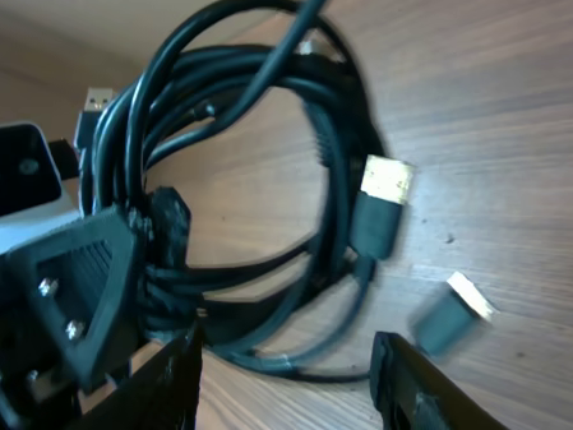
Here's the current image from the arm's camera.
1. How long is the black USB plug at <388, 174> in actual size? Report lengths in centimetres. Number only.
3.4
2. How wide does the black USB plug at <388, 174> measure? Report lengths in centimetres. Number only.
1.5
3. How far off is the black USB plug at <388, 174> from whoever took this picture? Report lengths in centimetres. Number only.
13.7
